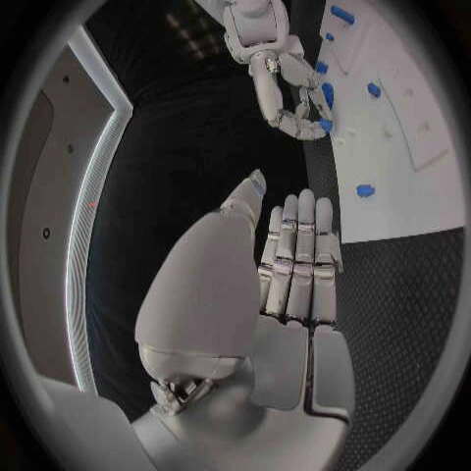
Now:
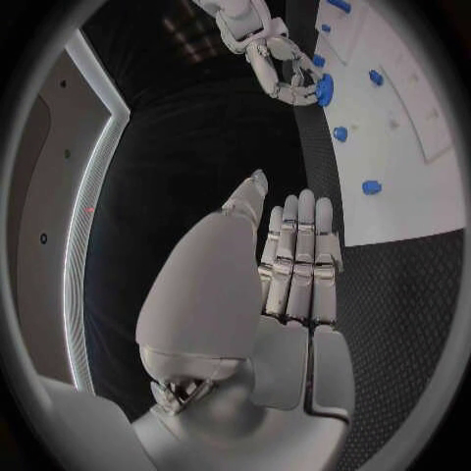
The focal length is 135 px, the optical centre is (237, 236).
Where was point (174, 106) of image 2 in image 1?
[176, 103]
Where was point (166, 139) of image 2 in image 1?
[168, 136]
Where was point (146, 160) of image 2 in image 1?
[149, 156]
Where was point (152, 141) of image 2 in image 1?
[155, 138]
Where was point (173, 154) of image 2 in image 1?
[175, 151]
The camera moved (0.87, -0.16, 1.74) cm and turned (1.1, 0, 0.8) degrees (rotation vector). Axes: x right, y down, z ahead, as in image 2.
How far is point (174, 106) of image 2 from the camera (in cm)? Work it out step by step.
Match in image 1: (176, 103)
Lens distortion: too large to triangulate
Estimated depth ≈ 109.4 cm
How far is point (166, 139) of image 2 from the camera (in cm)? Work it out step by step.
Match in image 1: (168, 136)
Lens distortion: too large to triangulate
Estimated depth ≈ 98.0 cm
